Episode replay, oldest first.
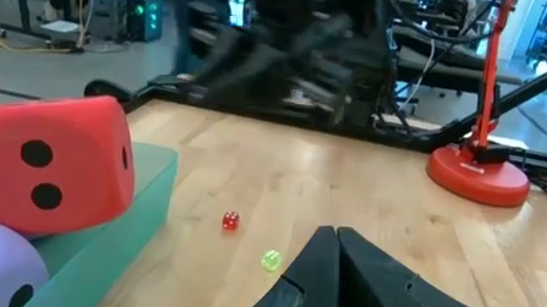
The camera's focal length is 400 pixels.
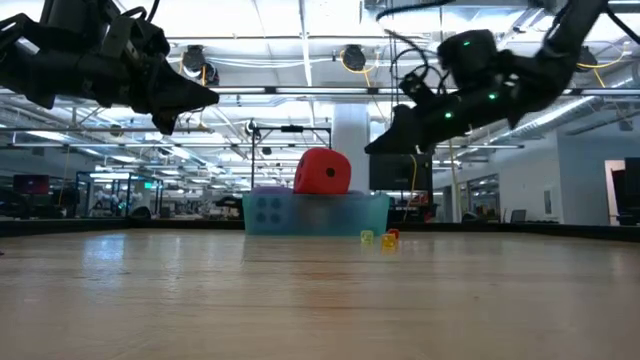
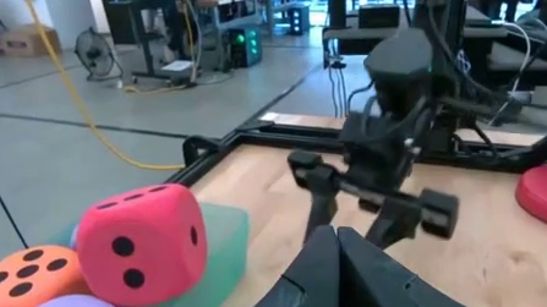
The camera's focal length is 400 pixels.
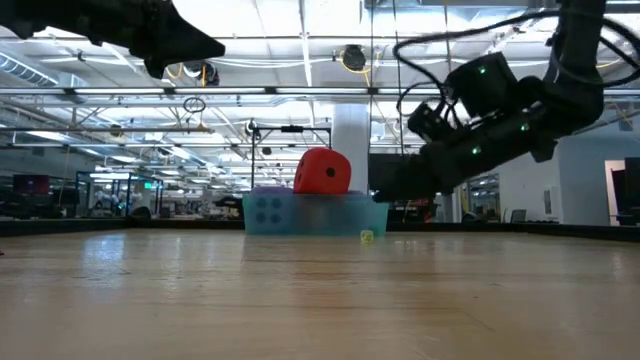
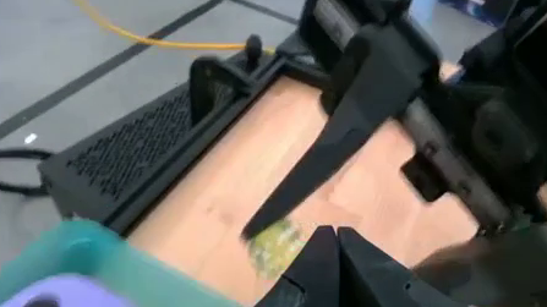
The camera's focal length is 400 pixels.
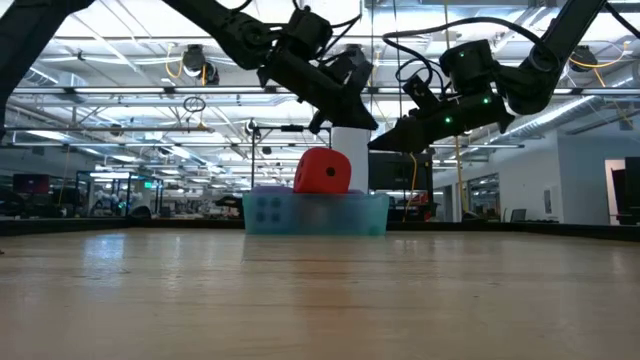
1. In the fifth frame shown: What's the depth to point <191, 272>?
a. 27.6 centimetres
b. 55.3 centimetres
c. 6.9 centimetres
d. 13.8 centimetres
a
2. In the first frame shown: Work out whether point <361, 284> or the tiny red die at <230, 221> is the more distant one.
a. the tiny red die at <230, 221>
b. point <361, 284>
a
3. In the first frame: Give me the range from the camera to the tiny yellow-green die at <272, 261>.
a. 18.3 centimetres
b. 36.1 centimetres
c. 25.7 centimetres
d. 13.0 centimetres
b
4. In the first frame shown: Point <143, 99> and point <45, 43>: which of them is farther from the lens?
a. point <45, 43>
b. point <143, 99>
a
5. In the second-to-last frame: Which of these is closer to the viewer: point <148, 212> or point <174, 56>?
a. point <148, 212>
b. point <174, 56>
a
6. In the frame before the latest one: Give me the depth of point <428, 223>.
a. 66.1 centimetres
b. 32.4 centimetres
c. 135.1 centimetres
b
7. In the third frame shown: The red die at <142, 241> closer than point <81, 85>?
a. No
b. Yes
b
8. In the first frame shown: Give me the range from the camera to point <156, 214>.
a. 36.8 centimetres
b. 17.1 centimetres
a
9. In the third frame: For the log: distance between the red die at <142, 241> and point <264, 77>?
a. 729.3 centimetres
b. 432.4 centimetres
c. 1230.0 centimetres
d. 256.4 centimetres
b
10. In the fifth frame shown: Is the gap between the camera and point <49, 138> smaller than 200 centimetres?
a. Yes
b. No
a
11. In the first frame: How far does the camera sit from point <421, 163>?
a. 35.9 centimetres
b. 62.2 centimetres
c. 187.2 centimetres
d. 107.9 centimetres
b
